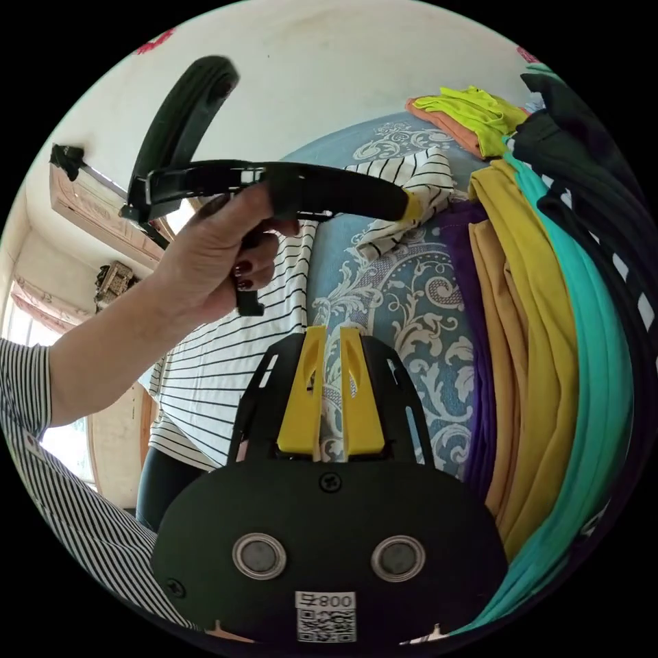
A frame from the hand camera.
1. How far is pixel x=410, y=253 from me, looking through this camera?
~207 millimeters
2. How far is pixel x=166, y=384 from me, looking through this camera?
~457 millimeters
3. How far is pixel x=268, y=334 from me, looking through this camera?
~275 millimeters
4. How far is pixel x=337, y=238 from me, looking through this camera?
~276 millimeters
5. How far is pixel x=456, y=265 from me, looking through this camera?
~162 millimeters
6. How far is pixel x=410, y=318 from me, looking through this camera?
~184 millimeters
